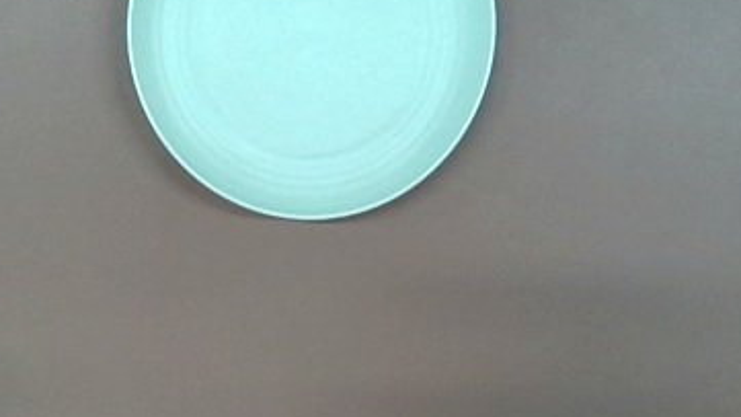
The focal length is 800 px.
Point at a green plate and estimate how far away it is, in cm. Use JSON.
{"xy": [310, 25], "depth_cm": 50.1}
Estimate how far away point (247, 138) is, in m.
0.52
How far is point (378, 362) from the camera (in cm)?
56.3
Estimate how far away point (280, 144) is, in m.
0.52
